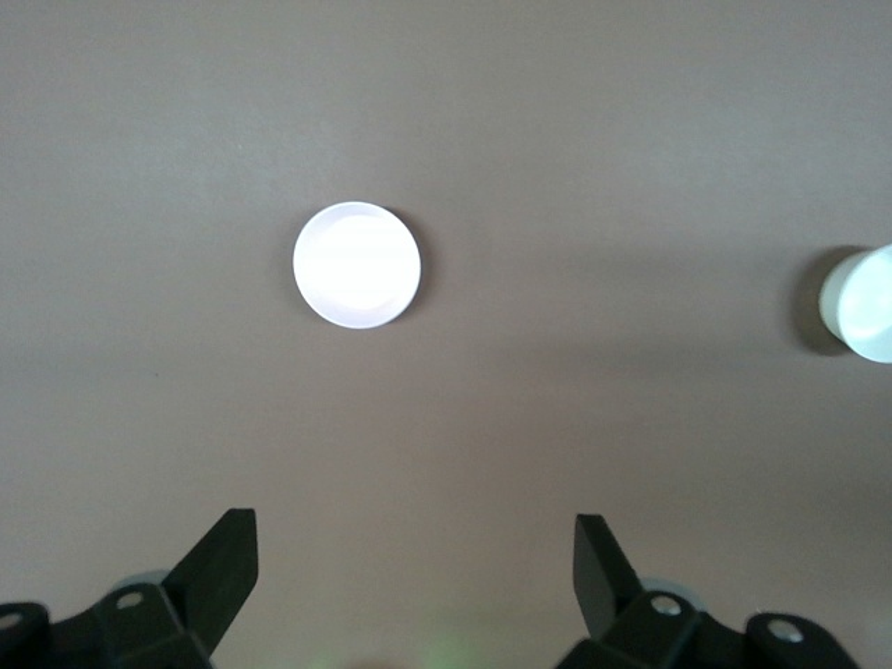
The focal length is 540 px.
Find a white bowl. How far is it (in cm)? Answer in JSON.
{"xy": [856, 293], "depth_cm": 53.7}
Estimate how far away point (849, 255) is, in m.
0.554
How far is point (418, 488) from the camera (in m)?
0.609
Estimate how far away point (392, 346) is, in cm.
57.0
